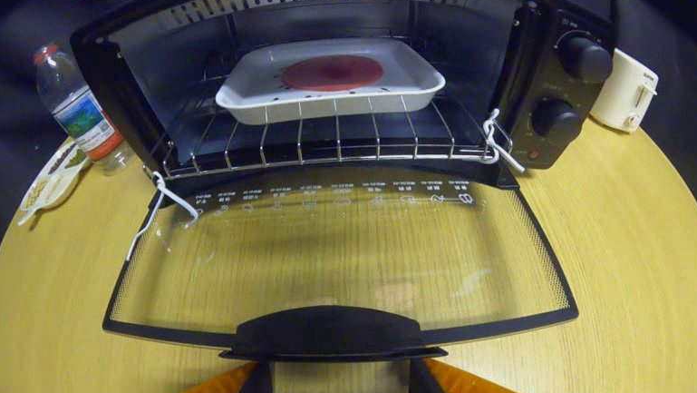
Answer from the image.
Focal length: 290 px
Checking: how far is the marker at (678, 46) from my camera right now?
I can't see the marker here.

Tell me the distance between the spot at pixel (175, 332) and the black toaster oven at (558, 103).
32.7 centimetres.

